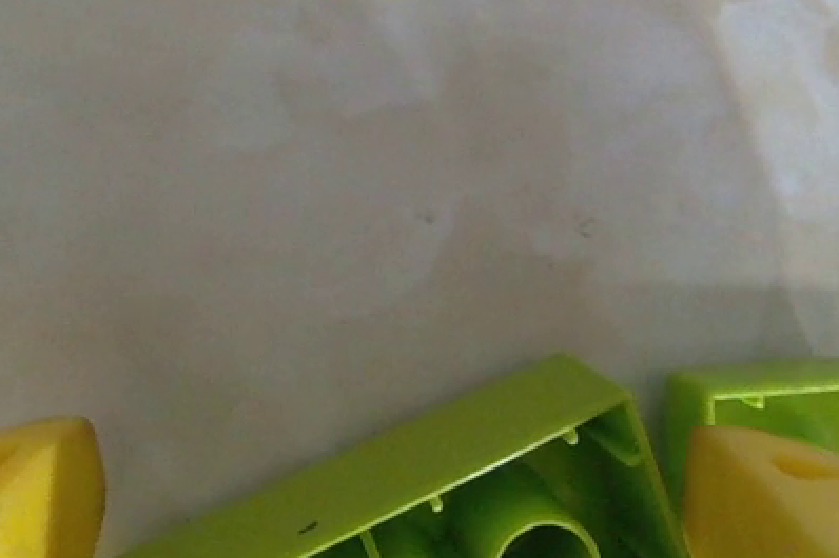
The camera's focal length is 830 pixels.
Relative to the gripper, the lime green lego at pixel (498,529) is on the right.
